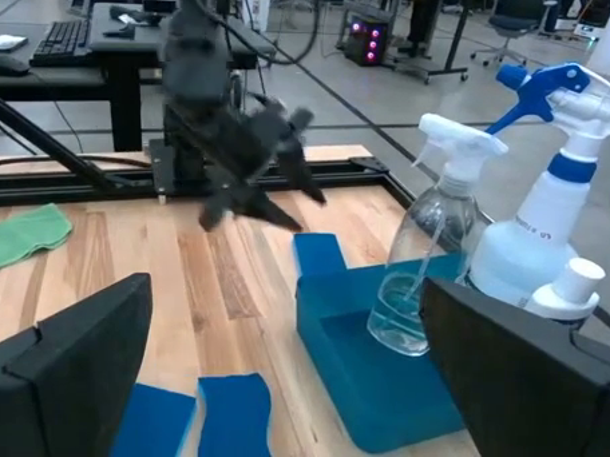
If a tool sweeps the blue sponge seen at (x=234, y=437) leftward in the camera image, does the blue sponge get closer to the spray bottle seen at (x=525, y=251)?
no
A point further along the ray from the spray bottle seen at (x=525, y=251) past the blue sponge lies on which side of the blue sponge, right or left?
left
